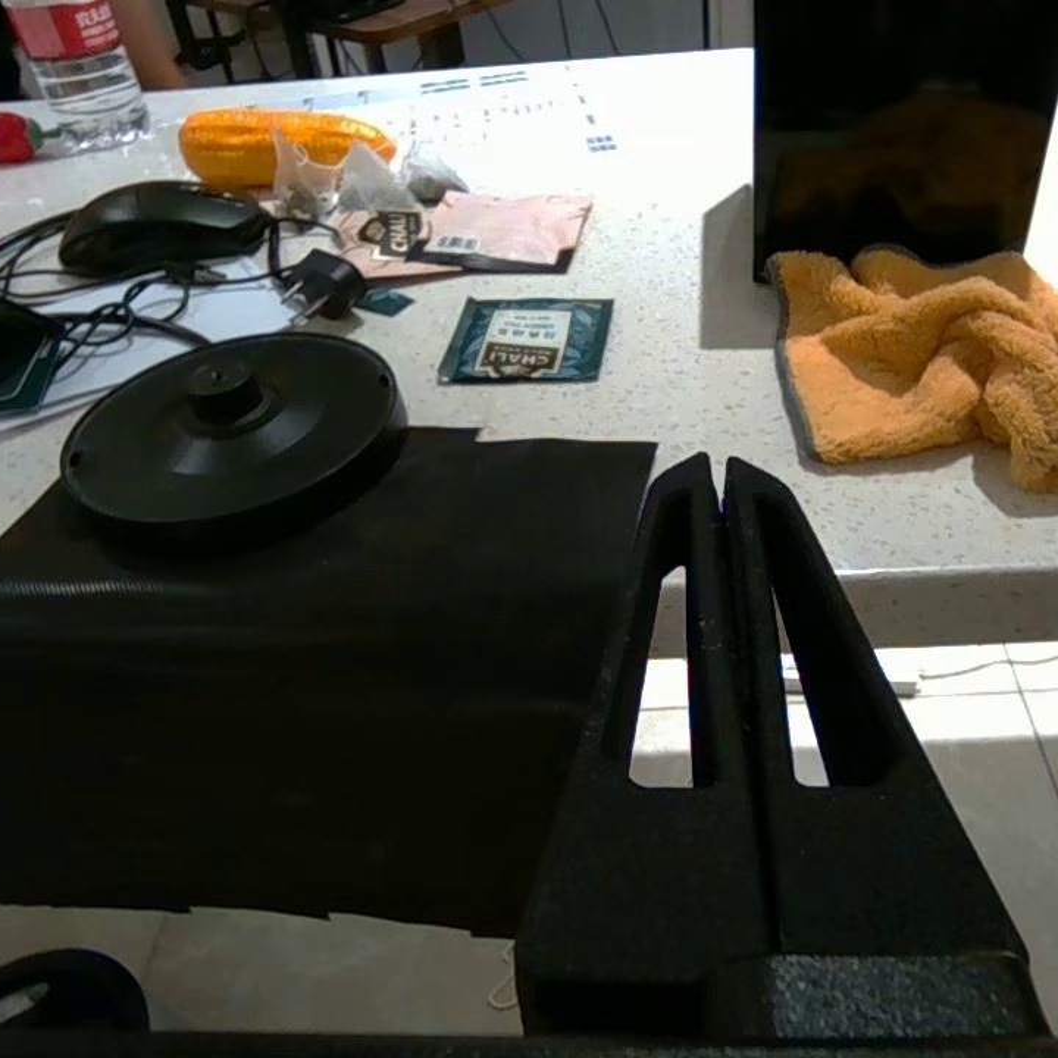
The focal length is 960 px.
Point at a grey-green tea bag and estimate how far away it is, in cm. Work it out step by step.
Location: (526, 340)
Edges: (451, 340), (606, 340)
Apparent span = 606 - 451 = 155 px
True span: about 7.2 cm
Depth = focal length * true span / apparent span = 960 * 7.2 / 155 = 44.6 cm
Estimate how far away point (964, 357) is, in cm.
36.9
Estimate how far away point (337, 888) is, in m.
0.374
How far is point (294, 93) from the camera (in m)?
0.770
